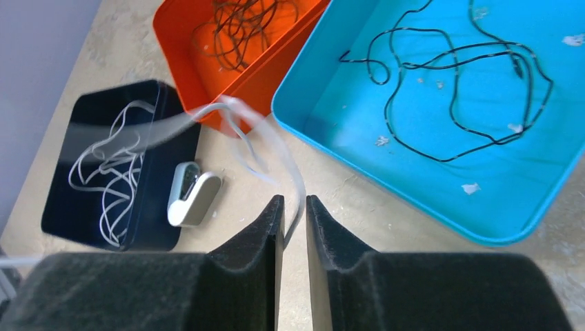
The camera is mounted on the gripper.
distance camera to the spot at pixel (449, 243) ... 20.5 cm
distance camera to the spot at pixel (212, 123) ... 28.4 cm
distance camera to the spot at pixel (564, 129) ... 18.7 cm
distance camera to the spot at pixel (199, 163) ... 34.1 cm
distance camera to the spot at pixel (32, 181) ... 54.2 cm
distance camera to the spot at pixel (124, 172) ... 40.0 cm
